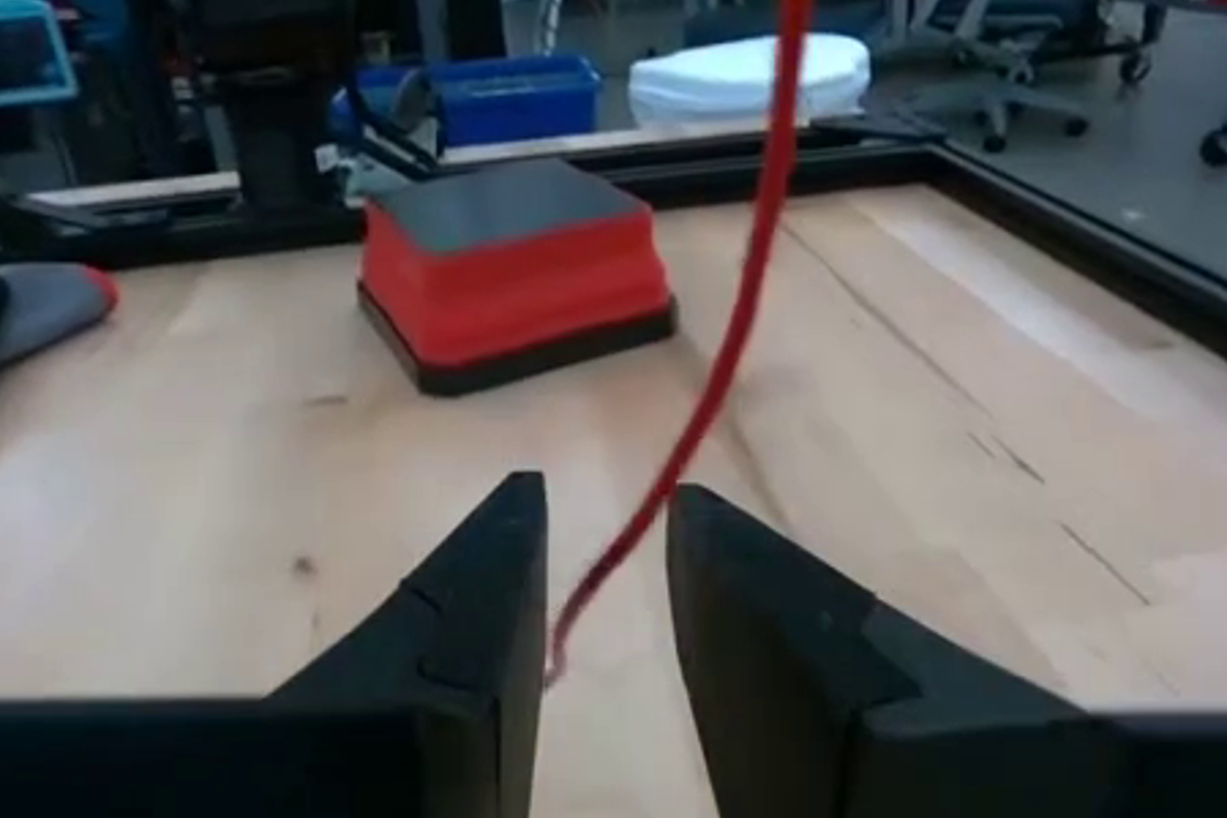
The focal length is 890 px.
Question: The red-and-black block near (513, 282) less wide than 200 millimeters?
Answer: yes

